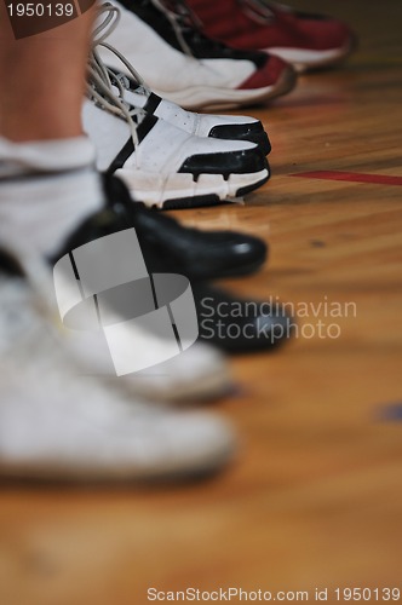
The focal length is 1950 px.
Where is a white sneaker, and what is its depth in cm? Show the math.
Location: (139, 351)
Edges: (9, 254), (217, 397)
Apparent span = √((217 - 9)² + (397 - 254)²) = 252 px
True span ≈ 20.4 cm
Depth = focal length · true span / apparent span = 1950 · 20.4 / 252 = 157.9 cm
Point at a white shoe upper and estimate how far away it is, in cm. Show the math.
Location: (188, 116)
Edges: (127, 99), (256, 122)
Apparent span = √((256 - 127)² + (122 - 99)²) = 131 px
True span ≈ 15.1 cm
Depth = focal length · true span / apparent span = 1950 · 15.1 / 131 = 224.8 cm
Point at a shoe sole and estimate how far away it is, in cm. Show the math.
Location: (189, 188)
Edges: (130, 189), (266, 180)
Apparent span = √((266 - 130)² + (189 - 180)²) = 136 px
True span ≈ 15.3 cm
Depth = focal length · true span / apparent span = 1950 · 15.3 / 136 = 219.4 cm
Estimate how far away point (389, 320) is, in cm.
174.7
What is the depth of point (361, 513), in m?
1.440
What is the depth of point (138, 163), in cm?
214.2
